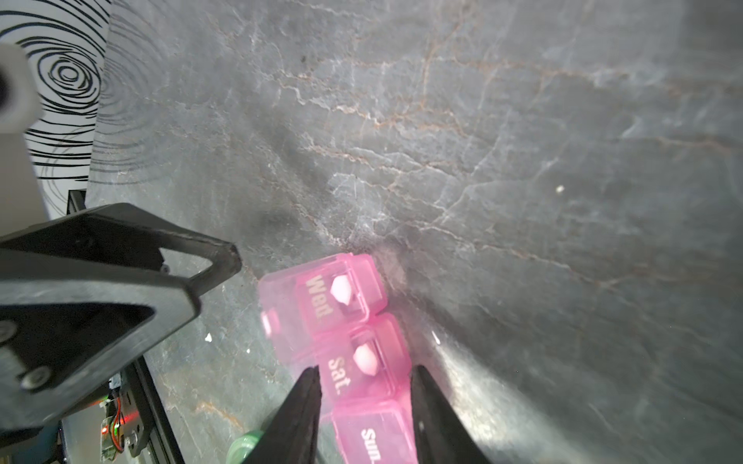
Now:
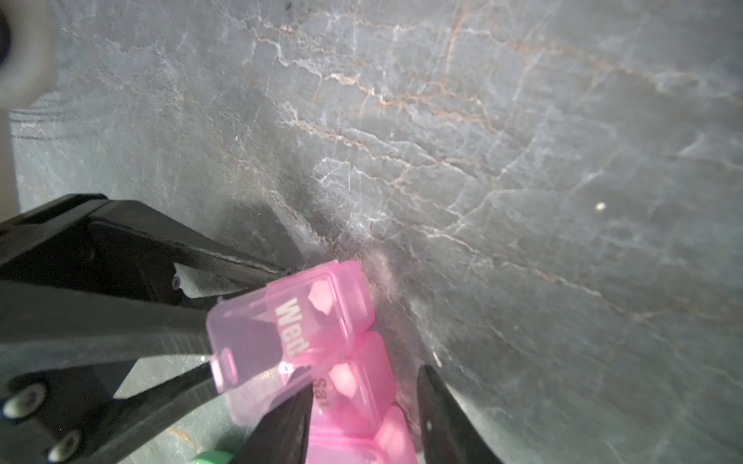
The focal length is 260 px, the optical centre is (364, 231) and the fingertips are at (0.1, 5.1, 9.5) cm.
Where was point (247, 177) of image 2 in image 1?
[277, 195]
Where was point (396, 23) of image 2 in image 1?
[383, 60]
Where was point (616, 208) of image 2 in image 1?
[573, 189]
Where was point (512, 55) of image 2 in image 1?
[474, 73]
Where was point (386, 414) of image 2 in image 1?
[401, 383]
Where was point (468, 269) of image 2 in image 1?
[455, 255]
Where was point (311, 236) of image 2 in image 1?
[328, 239]
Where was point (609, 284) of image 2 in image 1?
[575, 256]
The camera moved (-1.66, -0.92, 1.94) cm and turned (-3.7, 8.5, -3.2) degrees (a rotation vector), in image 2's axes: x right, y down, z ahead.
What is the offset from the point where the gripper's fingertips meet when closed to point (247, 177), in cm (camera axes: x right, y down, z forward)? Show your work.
Match in image 1: (277, 195)
Lens distortion: small
Without the rotation = (277, 195) rotated by (3.7, -8.5, 3.2) degrees = (233, 168)
Disparity in x = 233 - 247 = -14 px
Pixels from centre = 233 - 364 = -131 px
Depth = (focal length * move right - pixels from centre * move ahead) / disparity = (260 * (-1.66) - (-131) * 1.94) / (-14) = (-431.6 - (-254.14)) / (-14) = -177.46 / (-14) = 12.7 cm
Right of the camera ~ -5.7 cm
Down from the camera ~ -2.4 cm
Offset = (right, down, depth) - fingertips = (-5.7, -2.4, 12.7) - (0.1, 5.1, 9.5) = (-5.8, -7.5, 3.2) cm
Would closing now pinch that exact spot? no
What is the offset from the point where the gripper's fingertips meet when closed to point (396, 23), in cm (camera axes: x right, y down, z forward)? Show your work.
Match in image 1: (383, 60)
Lens distortion: small
Without the rotation = (383, 60) rotated by (3.7, -8.5, 3.2) degrees = (355, 36)
Disparity in x = 355 - 396 = -41 px
Pixels from centre = 355 - 364 = -9 px
Depth = (focal length * move right - pixels from centre * move ahead) / disparity = (260 * (-1.66) - (-9) * 1.94) / (-41) = (-431.6 - (-17.46)) / (-41) = -414.14 / (-41) = 10.1 cm
Right of the camera ~ 1.3 cm
Down from the camera ~ -7.6 cm
Offset = (right, down, depth) - fingertips = (1.3, -7.6, 10.1) - (0.1, 5.1, 9.5) = (1.2, -12.7, 0.6) cm
Would closing now pinch that exact spot? no
